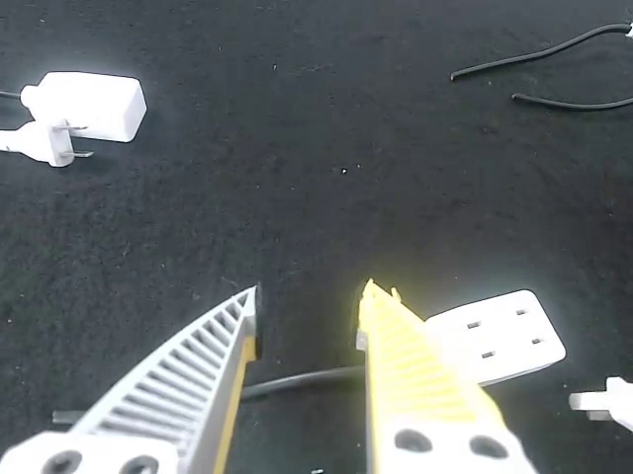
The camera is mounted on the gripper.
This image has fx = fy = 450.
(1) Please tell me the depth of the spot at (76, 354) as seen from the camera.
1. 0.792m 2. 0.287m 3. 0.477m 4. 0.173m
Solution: 4
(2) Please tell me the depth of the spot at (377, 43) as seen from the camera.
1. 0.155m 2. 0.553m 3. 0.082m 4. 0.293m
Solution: 4
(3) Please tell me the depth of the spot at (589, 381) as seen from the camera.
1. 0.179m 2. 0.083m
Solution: 1
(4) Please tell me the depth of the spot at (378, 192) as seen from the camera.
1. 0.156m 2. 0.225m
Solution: 2
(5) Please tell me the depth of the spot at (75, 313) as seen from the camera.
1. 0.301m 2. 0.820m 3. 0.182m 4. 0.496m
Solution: 3
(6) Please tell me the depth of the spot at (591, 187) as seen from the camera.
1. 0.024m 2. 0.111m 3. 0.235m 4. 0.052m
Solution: 3
